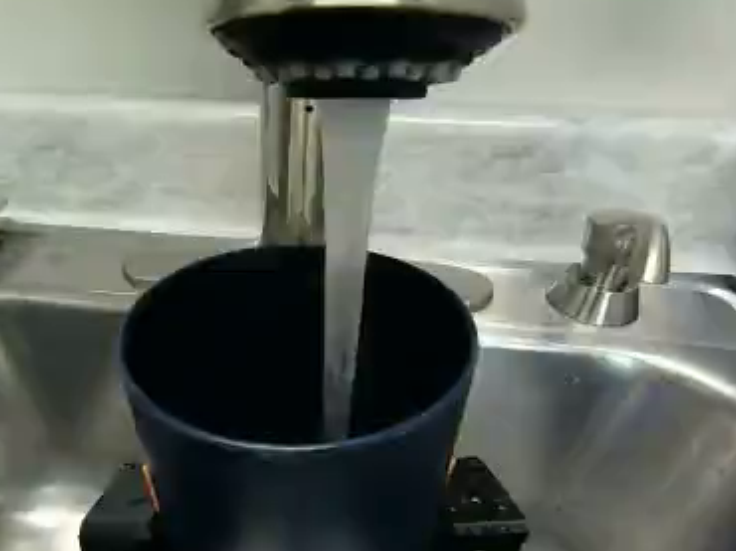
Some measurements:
Prompt: Tell me the distance from the viewpoint to pixel (96, 187).
Response: 39.2 centimetres

Prompt: What's the length of the vector from pixel (685, 199) to pixel (655, 10)?
Response: 12.5 centimetres

Prompt: Is the camera closer to pixel (695, 185) than to pixel (733, 524)?
Response: no

Prompt: Not the pixel distance, the real one: how far is pixel (695, 185) from pixel (418, 430)?
Response: 38.5 centimetres

Prompt: Report the depth value at pixel (418, 430).
Response: 7.6 centimetres

